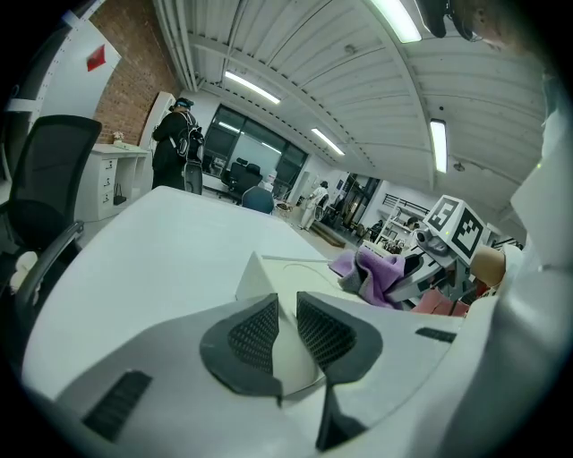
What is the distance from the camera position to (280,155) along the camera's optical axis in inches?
178.06

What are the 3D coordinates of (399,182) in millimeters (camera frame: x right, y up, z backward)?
(3384, 1385, -3306)

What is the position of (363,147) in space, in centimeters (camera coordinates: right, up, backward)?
(207.2, 222.9, -313.9)

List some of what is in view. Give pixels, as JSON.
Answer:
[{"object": "box", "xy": [295, 273]}]

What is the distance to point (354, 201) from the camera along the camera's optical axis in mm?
5765

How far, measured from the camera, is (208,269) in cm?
21.7

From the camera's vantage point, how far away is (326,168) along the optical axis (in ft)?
16.875

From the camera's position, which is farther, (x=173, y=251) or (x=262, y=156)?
(x=262, y=156)

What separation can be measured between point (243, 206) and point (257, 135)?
140.39 inches

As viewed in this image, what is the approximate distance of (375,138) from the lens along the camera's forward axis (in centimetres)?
245.4

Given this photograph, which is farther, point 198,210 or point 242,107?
point 242,107

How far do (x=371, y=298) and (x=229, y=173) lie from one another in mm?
4432

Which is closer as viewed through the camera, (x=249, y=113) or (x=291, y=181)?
(x=249, y=113)

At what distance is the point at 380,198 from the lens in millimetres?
5608

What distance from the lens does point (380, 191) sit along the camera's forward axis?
552.9 centimetres

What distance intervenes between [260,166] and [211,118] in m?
2.215

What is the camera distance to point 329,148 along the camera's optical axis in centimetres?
430.2

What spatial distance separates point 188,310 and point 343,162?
5843 millimetres
